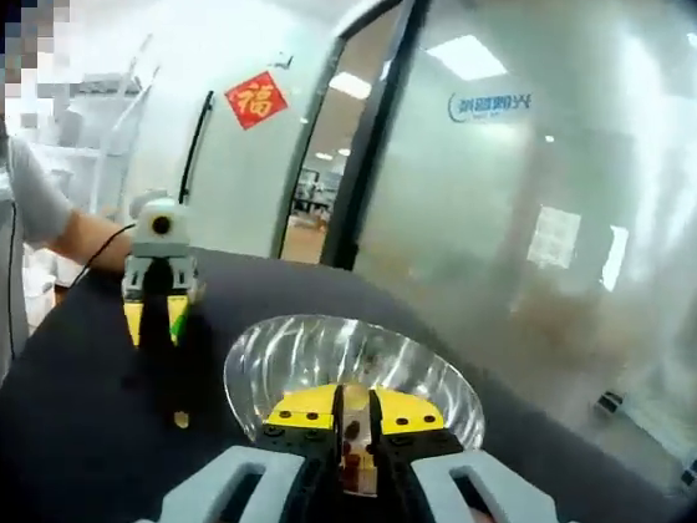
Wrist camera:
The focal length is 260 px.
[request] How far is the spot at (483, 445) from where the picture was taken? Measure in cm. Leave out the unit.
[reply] 22.8
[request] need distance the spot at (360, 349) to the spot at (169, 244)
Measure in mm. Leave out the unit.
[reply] 248
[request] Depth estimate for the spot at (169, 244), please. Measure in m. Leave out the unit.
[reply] 0.261
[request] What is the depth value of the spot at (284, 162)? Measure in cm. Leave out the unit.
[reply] 169.7
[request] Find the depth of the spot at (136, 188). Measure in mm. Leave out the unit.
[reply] 1415
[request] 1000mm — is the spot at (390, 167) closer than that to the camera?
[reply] Yes
